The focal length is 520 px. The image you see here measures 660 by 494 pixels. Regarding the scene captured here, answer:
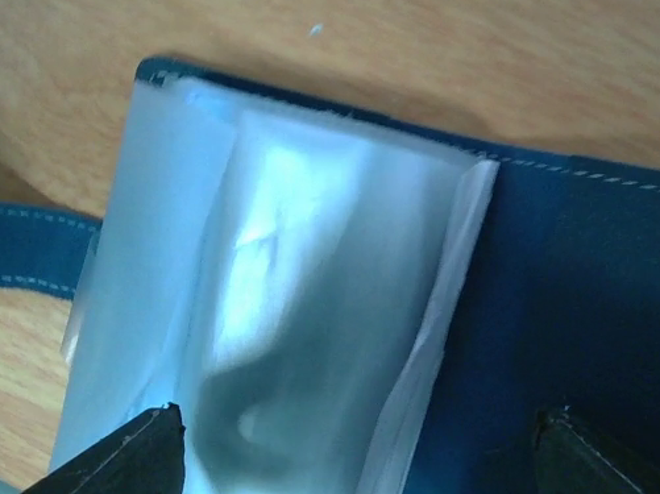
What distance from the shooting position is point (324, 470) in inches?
3.97

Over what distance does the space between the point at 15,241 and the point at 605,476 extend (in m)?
0.135

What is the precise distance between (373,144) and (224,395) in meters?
0.054

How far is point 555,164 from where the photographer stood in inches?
4.33

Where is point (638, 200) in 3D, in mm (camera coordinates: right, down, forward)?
(63, -9, 102)

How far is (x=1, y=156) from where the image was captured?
131 millimetres

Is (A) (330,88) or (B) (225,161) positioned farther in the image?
(A) (330,88)

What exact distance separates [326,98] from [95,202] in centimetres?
6.2

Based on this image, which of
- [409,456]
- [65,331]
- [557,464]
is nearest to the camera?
[557,464]

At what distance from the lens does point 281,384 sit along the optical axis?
0.321 feet

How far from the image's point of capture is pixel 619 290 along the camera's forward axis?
0.332 feet

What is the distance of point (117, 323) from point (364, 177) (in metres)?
0.060

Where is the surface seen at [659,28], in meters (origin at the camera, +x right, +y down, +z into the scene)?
(0.070, -0.047, 0.107)

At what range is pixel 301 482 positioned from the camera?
100 mm

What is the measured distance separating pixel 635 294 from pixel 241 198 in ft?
0.260

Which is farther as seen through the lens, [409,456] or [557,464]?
[409,456]

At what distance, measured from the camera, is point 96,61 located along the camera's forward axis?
0.125 m

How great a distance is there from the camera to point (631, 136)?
0.110m

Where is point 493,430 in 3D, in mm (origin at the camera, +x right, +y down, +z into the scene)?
(36, 40, 110)

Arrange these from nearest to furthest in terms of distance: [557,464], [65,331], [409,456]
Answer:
[557,464]
[409,456]
[65,331]

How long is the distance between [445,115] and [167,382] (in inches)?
3.23

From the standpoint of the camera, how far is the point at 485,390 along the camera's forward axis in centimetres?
11.1
